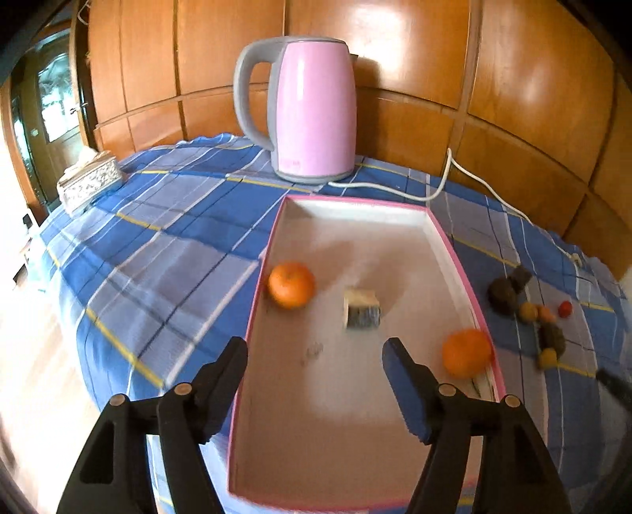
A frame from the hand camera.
the spot at pixel [492, 143] distance from lens = 33.6 cm
farther target (the spot at pixel [199, 295], the spot at pixel [341, 353]) = the spot at pixel [199, 295]
3D distance between the spot at pixel [280, 441] and the spot at pixel [281, 109] = 38.1 cm
true distance the spot at pixel [117, 209] to the spot at pixel [492, 143] = 75.4 cm
the spot at pixel [363, 422] camera range = 14.1 cm
farther target (the spot at pixel [280, 441], the spot at pixel [281, 109]) = the spot at pixel [281, 109]
